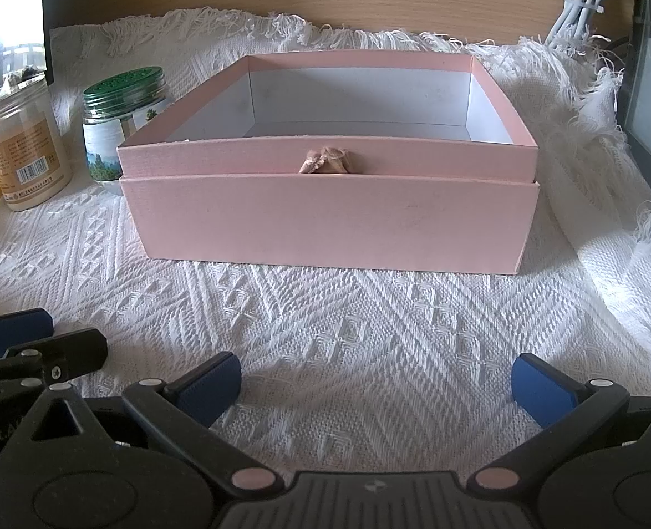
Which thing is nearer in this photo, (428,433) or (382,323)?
(428,433)

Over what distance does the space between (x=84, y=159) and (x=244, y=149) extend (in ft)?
0.938

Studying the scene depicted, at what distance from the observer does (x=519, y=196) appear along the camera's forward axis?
0.522 feet

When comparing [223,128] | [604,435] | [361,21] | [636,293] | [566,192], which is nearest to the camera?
[604,435]

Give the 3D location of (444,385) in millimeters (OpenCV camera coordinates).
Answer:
(43, 45, 144)

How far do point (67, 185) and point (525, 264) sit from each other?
0.366 metres

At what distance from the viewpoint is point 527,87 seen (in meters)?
0.296

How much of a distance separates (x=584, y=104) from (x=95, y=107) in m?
0.374

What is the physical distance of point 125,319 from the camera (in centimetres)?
18.6

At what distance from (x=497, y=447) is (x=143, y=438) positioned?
0.357 ft

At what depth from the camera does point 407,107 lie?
0.326 meters

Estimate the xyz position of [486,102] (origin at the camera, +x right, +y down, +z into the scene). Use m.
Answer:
(0.106, -0.109, 0.248)

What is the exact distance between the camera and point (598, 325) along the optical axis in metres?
0.153

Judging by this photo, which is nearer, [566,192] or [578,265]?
[578,265]

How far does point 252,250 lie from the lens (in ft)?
0.665

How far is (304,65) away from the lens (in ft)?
1.053

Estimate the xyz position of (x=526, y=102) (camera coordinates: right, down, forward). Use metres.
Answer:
(0.165, -0.136, 0.297)

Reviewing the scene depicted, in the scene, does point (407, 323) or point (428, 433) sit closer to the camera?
point (428, 433)

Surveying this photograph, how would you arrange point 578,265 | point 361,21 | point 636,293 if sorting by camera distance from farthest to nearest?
1. point 361,21
2. point 578,265
3. point 636,293

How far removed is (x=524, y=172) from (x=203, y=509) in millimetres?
161

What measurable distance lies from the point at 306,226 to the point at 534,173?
0.103 m

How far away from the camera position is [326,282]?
195 millimetres

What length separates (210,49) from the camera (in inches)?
14.09
